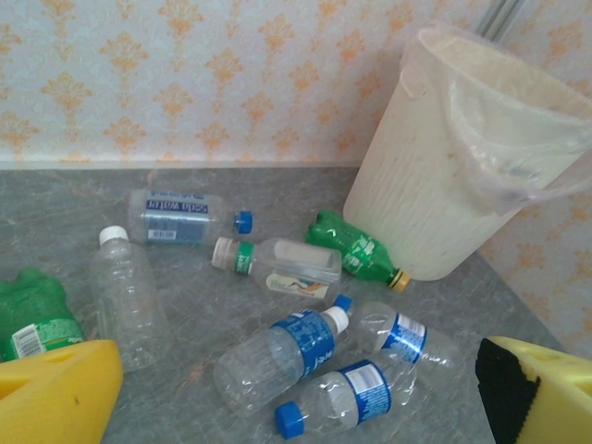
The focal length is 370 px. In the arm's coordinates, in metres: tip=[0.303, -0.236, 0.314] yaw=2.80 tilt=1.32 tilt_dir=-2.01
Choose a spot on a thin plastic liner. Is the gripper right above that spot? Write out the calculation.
Thin plastic liner: at (518, 176)
Where the gripper would land: below the image
Error right in the image ≈ 0.287 m
Error up in the image ≈ 0.297 m
Image right, in the arm's axes = (cos(yaw), sin(yaw)) = (cos(2.80), sin(2.80)) = (-0.942, 0.335)
Image up, in the arm's axes = (-sin(yaw), cos(yaw)) = (-0.335, -0.942)
Move = error right · image right + error up · image up = 0.287 · (-0.942, 0.335) + 0.297 · (-0.335, -0.942) = (-0.370, -0.184) m
New position = tip + move = (0.303, -0.236) + (-0.370, -0.184) = (-0.067, -0.420) m
Length of the move = √((-0.370)² + (-0.184)²) = 0.413 m
Lined up (within 0.02 m)? 0.413 ≥ 0.02, so no
